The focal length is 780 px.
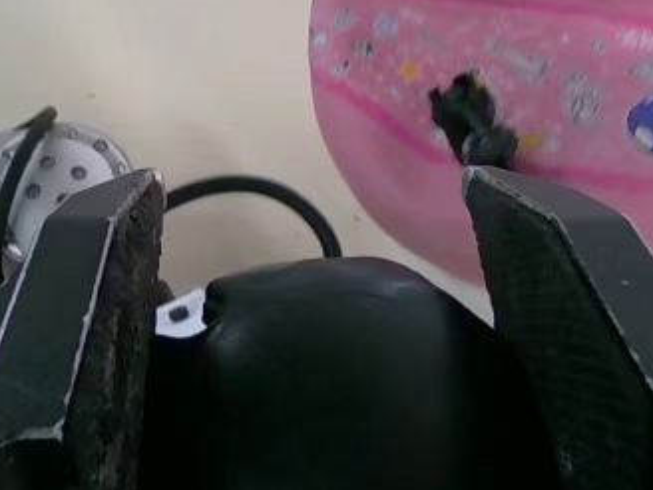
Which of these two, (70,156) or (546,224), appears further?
(70,156)

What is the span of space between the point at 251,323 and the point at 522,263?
29 mm

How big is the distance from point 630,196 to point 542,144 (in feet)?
0.105

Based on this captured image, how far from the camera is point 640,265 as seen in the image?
7.2cm

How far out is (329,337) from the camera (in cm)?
8.1

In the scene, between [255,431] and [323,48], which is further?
[323,48]

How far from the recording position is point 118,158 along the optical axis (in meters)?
0.280

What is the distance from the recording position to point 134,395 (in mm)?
77

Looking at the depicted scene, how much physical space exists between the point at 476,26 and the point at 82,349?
8.83 inches

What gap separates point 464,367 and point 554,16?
19.2cm

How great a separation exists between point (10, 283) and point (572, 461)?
0.053 m

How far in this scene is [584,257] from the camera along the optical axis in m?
0.073

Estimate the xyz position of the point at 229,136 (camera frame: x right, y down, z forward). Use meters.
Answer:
(-0.051, -0.057, 0.402)

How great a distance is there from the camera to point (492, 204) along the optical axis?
0.304 feet

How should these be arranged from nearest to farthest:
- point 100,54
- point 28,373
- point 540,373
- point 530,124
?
point 28,373, point 540,373, point 530,124, point 100,54

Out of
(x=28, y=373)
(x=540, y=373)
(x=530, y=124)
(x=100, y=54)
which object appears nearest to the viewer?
(x=28, y=373)

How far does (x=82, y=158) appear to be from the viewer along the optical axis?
0.270m

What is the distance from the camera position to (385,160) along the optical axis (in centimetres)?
29.2

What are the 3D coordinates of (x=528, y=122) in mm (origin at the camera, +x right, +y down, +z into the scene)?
(65, -40, 255)

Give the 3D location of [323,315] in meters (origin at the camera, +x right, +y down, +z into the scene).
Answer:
(0.000, 0.007, 0.083)

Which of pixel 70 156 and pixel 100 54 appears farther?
pixel 100 54

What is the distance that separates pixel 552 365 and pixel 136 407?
0.041 meters

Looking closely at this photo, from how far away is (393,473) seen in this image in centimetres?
7.5
